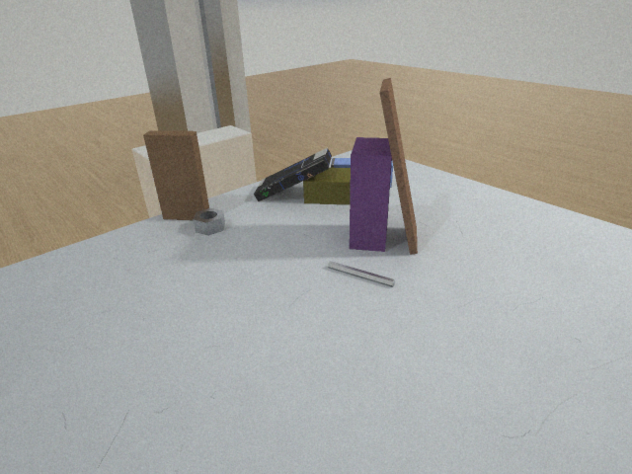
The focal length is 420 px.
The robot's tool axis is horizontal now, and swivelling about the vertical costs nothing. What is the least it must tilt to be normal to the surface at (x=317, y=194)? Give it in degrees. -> 0°
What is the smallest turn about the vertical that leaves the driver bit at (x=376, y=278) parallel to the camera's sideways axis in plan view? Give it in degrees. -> 30°
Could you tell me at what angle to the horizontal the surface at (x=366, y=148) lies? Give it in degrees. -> 0°
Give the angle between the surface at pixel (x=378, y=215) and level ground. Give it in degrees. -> 90°
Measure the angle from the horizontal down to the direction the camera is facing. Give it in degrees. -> 31°
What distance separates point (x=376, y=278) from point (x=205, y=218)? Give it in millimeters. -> 224 mm
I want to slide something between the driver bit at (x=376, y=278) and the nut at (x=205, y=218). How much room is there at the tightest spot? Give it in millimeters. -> 144 mm
